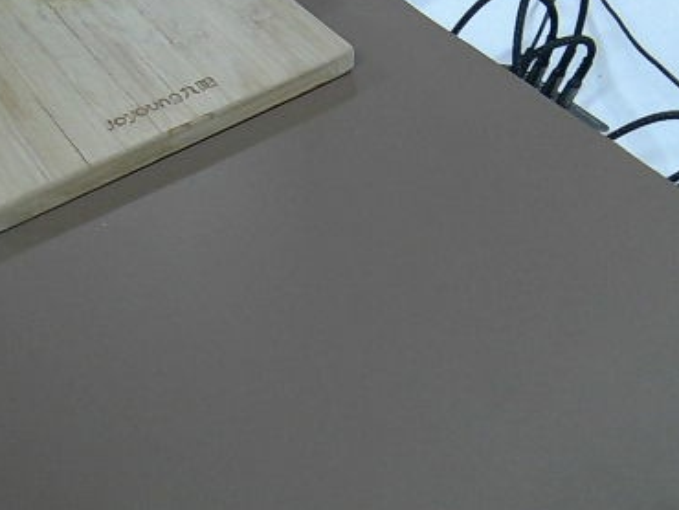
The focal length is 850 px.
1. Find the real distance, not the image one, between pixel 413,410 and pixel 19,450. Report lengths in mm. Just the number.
172
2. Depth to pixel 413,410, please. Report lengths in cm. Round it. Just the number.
37
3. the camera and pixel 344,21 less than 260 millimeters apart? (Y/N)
N.
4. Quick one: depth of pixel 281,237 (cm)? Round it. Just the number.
44
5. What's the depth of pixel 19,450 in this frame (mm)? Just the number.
351
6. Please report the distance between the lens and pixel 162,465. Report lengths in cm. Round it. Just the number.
35
